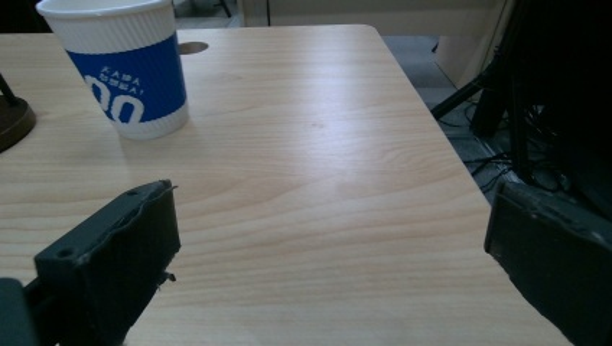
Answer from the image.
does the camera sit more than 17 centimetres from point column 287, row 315 no
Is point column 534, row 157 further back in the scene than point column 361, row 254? yes
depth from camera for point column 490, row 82 roughly 122.1 centimetres
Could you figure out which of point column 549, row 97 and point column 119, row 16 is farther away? point column 549, row 97
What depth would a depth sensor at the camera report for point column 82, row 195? roughly 19.3 centimetres
